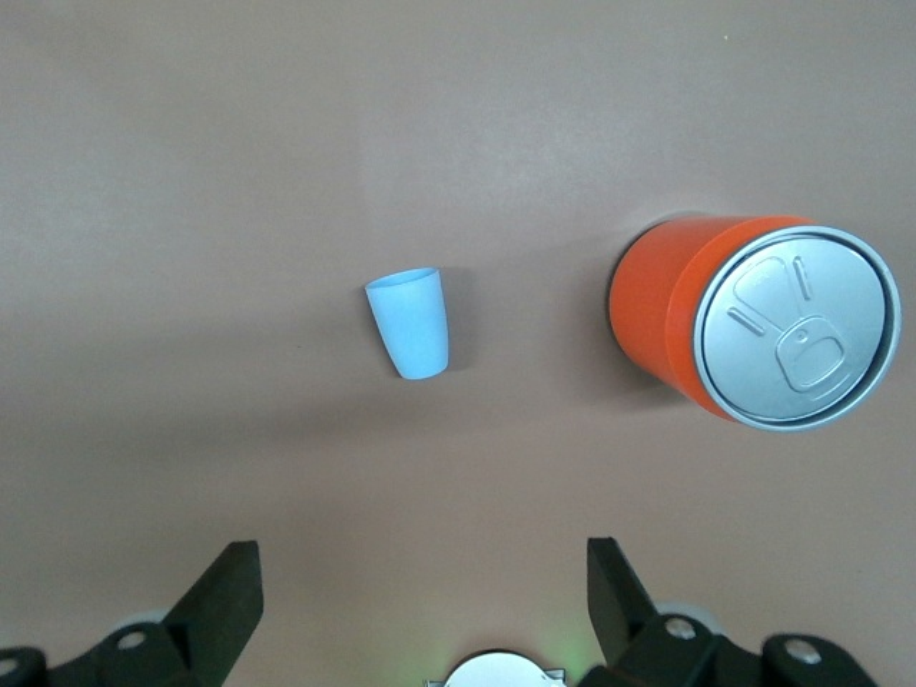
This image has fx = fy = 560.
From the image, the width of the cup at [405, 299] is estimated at 71 mm.
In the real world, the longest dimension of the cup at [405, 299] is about 121 mm.
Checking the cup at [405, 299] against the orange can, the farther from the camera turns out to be the cup.
